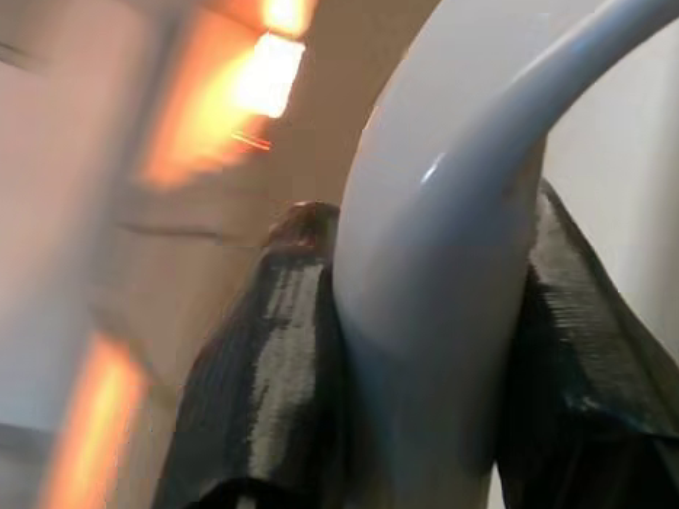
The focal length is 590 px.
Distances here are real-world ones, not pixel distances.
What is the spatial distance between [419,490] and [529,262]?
1.18 inches

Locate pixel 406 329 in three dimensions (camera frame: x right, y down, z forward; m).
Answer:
(0.007, 0.008, 0.062)

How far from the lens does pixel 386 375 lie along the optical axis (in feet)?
0.212

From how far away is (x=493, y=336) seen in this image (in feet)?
0.206

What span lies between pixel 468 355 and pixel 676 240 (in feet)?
3.041

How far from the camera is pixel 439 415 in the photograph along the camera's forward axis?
67 mm

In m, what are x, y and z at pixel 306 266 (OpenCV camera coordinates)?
(-0.004, 0.001, 0.068)

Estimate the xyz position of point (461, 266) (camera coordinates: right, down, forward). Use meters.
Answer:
(0.012, 0.001, 0.058)

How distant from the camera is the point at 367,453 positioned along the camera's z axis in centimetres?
6.9

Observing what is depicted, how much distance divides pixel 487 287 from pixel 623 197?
0.883m

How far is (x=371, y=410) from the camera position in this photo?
0.219 ft

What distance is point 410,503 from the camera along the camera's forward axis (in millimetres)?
73

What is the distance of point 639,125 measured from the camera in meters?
0.855

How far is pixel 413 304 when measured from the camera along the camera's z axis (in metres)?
0.060

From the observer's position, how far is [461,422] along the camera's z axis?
0.222 feet
